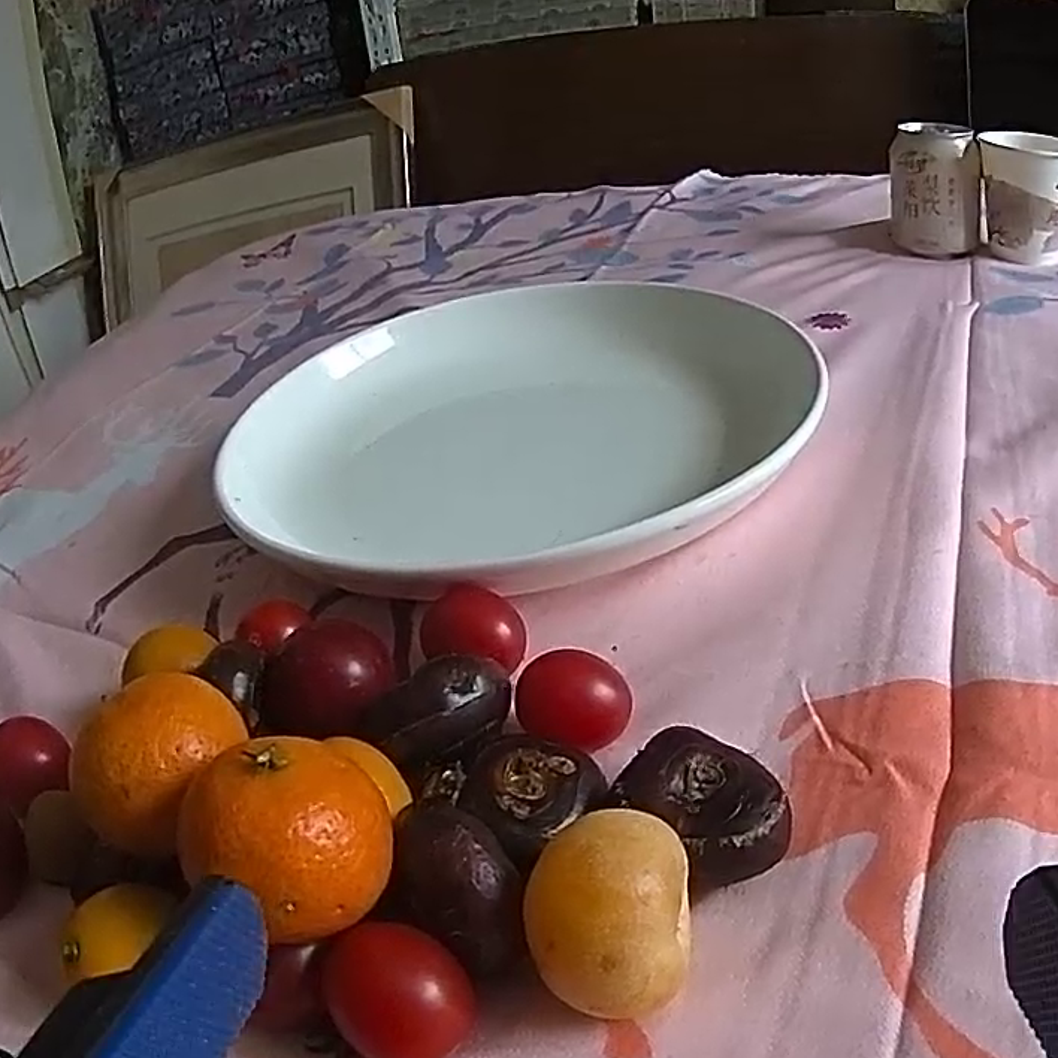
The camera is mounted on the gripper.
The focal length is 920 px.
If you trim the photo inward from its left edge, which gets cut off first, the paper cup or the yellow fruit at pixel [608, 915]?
the yellow fruit
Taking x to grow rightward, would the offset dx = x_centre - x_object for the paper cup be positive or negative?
negative
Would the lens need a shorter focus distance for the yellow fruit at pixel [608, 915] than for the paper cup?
yes
